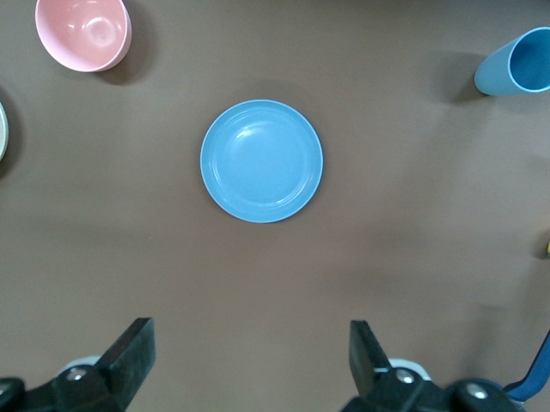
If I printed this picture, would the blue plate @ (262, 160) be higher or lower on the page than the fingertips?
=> The blue plate @ (262, 160) is higher in the picture.
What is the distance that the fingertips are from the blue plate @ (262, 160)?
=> Looks like 41.7 cm.
